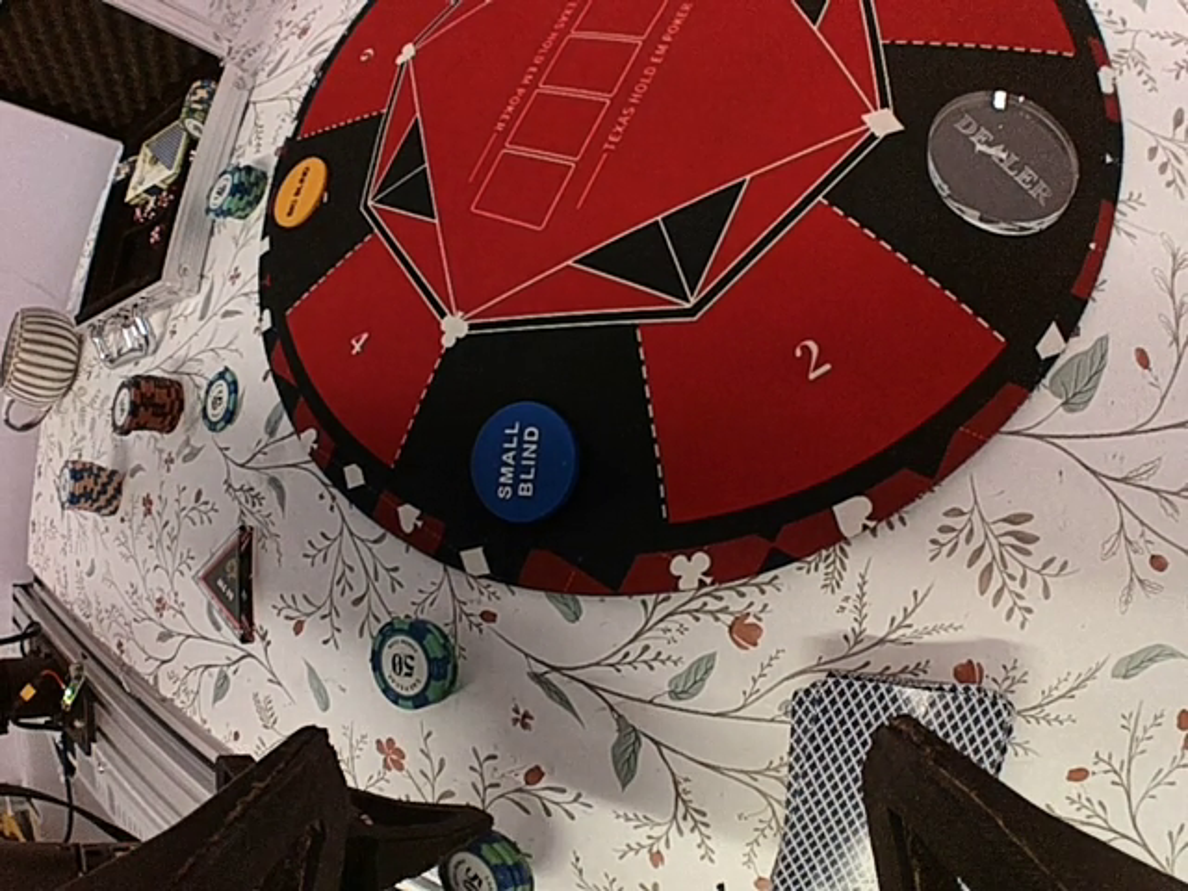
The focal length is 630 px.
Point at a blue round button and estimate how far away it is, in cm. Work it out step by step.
Location: (526, 450)
Opposite edges: (525, 403), (525, 522)
Apparent size = 522 - 403 = 119 px
Physical size ≈ 4.8 cm
Depth = focal length · physical size / apparent size = 630 · 4.8 / 119 = 25.4 cm
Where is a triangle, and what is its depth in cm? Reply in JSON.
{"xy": [695, 231], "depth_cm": 23.9}
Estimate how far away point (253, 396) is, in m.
0.345
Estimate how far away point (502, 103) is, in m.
0.292
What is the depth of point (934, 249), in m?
0.199
